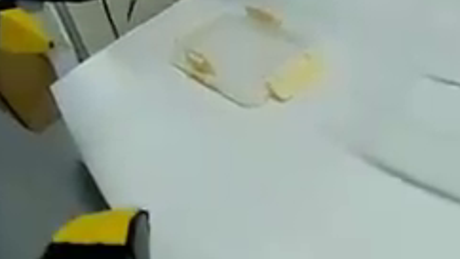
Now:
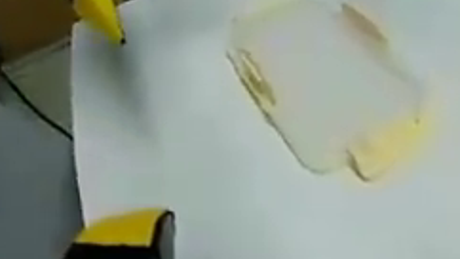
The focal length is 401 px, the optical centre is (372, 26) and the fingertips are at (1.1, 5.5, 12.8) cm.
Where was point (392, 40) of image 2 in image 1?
[287, 22]
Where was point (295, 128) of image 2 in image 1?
[230, 86]
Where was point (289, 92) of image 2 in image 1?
[223, 67]
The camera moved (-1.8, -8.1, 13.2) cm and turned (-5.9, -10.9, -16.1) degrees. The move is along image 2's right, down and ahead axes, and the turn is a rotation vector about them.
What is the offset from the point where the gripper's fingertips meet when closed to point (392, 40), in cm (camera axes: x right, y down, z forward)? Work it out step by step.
In image 1: (287, 22)
Lens distortion: small
With the camera's turn undone = (287, 22) rotated by (5.9, 10.9, 16.1) degrees = (373, -31)
Parallax in y = -31 - 40 = -71 px
Pixels from centre = -31 - 26 = -57 px
Depth = (focal length · move down - pixels from centre · move ahead) / parallax = (401 · (-8.1) - (-57) · 13.2) / (-71) = (-3248.1 - (-752.4)) / (-71) = -2495.7 / (-71) = 35.2 cm
Right of the camera = (x - centre x) · depth / focal length = (392 - 372) · 35.2 / 401 = 1.8 cm
Down from the camera = (y - centre y) · depth / focal length = (40 - 26) · 35.2 / 401 = 1.2 cm
Offset = (right, down, depth) - fingertips = (1.8, 1.2, 35.2) - (1.1, 5.5, 12.8) = (0.7, -4.3, 22.4) cm
Is that point where the fingertips would close? no
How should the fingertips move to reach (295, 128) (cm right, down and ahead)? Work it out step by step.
In image 1: (230, 86)
Lens distortion: small
With the camera's turn undone = (230, 86) rotated by (5.9, 10.9, 16.1) degrees = (306, 14)
Parallax in y = 14 - 128 = -114 px
Pixels from centre = 14 - 26 = -12 px
Depth = (focal length · move down - pixels from centre · move ahead) / parallax = (401 · (-8.1) - (-12) · 13.2) / (-114) = (-3248.1 - (-158.4)) / (-114) = -3089.7 / (-114) = 27.1 cm
Right of the camera ≈ -5.4 cm
Down from the camera ≈ 7.1 cm
Offset = (right, down, depth) - fingertips = (-5.4, 7.1, 27.1) - (1.1, 5.5, 12.8) = (-6.5, 1.6, 14.3) cm
Is that point where the fingertips would close? no
